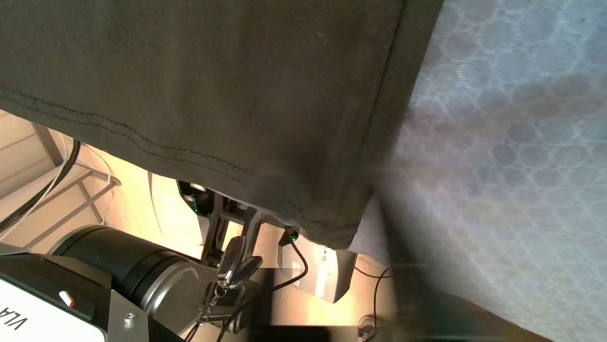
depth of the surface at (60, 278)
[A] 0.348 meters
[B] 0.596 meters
A
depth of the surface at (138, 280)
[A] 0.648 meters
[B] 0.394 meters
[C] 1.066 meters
B
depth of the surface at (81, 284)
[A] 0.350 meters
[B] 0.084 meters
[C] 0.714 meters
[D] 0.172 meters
A
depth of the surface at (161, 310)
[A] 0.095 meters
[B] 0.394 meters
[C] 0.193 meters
B
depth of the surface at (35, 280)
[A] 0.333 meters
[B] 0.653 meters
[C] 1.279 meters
A
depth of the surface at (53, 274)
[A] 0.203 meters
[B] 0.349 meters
B
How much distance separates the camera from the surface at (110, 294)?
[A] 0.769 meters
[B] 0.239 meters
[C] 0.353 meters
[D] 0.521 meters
C
